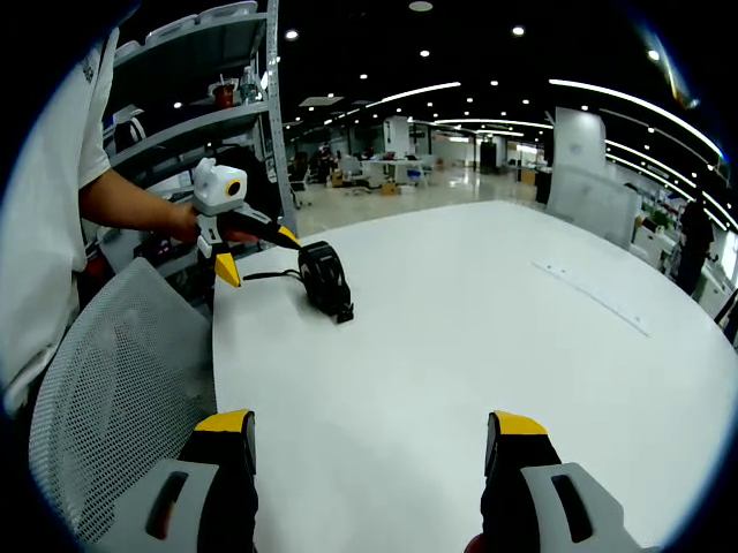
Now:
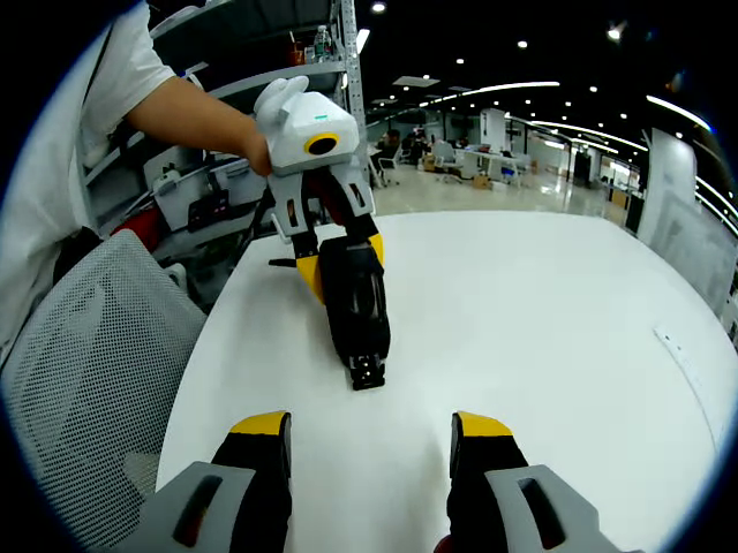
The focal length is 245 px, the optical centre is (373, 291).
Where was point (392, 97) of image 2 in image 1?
[298, 119]
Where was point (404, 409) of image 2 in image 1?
[375, 328]
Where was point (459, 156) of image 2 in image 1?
[365, 167]
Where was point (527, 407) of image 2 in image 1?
[445, 313]
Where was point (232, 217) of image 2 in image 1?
[176, 256]
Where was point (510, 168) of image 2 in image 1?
[416, 170]
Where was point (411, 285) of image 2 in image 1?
[354, 271]
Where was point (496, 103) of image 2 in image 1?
[398, 110]
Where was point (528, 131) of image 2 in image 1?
[432, 132]
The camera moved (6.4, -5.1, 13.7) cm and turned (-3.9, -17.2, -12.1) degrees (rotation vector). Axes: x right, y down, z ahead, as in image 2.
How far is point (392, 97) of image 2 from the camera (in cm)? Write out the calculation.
In image 1: (298, 119)
Lens distortion: too large to triangulate
Depth by eye ≈ 443.7 cm
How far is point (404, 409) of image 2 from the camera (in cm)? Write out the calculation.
In image 1: (375, 328)
Lens distortion: too large to triangulate
Depth by eye ≈ 16.7 cm
